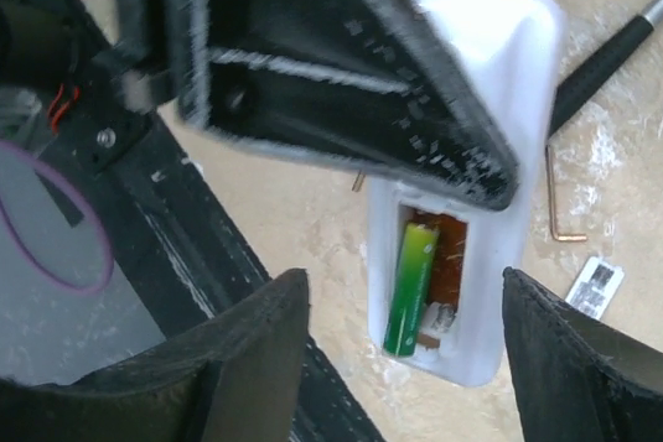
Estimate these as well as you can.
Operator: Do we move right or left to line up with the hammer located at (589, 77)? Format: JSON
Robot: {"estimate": "right"}
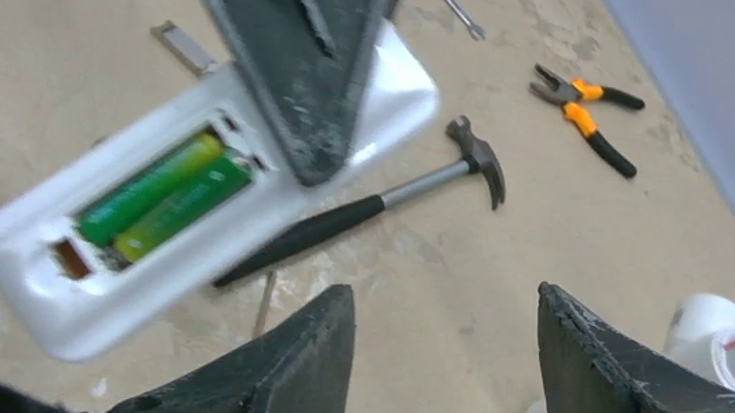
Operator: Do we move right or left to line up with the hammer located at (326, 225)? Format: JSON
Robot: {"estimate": "left"}
